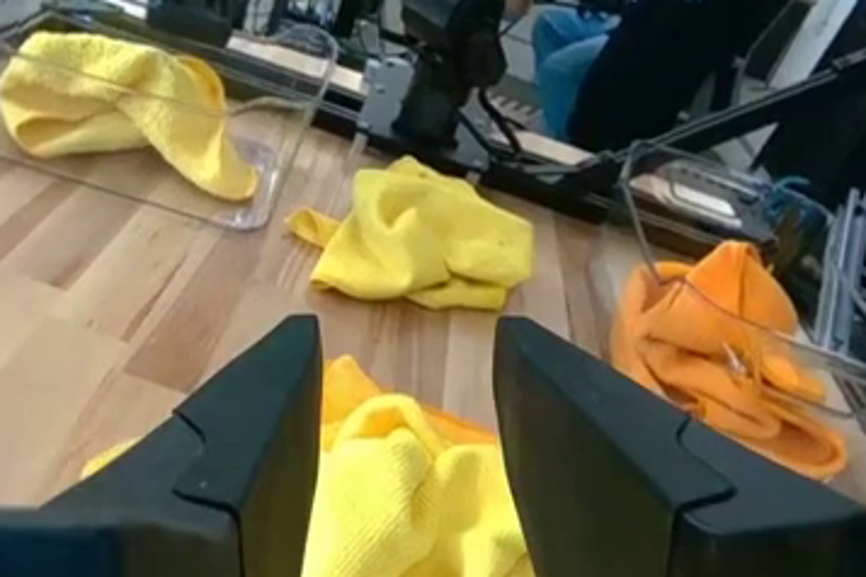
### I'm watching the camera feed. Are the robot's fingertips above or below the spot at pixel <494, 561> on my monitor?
above

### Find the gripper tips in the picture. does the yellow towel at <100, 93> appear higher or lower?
higher

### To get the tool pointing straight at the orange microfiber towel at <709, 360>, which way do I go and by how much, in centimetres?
right 21.9 / down 19.6

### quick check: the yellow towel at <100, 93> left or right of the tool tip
left

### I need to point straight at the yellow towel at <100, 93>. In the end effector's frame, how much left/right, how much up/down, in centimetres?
left 16.9 / down 4.0

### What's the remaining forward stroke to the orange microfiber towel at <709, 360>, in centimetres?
34.0

